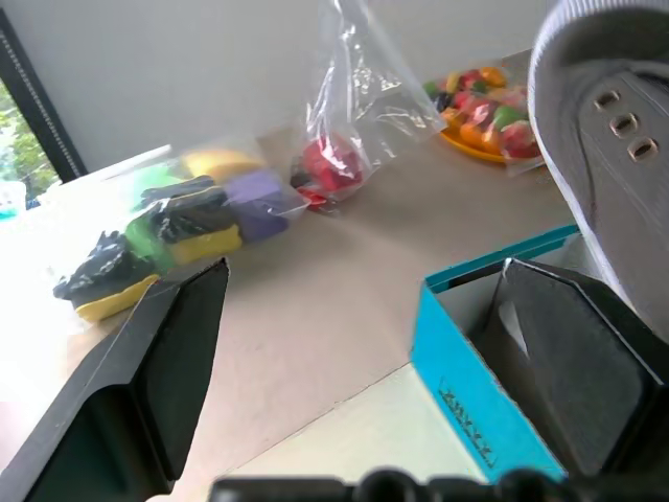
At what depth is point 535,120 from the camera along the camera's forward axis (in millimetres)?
163

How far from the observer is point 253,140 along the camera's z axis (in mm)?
440

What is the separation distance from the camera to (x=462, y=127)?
17.90 inches

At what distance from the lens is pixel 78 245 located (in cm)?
31.9

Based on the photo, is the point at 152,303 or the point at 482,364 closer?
the point at 152,303

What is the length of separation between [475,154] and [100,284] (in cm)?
37.7

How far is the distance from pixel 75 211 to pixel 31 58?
18.9 centimetres

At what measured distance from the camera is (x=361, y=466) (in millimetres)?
240

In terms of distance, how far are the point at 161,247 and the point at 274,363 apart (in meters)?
0.137

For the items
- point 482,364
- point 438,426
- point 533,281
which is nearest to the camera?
point 533,281

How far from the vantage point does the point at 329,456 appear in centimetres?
24.6

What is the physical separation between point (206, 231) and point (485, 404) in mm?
251

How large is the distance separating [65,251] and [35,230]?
83 millimetres

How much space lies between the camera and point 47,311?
1.148 feet

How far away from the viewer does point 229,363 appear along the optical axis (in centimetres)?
29.5

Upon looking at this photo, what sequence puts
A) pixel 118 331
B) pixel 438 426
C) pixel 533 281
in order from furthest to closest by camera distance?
pixel 438 426 → pixel 533 281 → pixel 118 331

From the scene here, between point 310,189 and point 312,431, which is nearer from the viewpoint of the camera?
point 312,431

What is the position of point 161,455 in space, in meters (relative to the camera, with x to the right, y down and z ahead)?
(-0.029, 0.034, 0.067)

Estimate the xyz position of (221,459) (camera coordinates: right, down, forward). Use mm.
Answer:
(-69, 126, 247)

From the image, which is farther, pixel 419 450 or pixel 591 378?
pixel 419 450

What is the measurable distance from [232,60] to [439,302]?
0.402 m

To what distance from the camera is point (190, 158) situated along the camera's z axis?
392 millimetres

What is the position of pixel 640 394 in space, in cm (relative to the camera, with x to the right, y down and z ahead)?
(4.7, 2.2, 6.2)
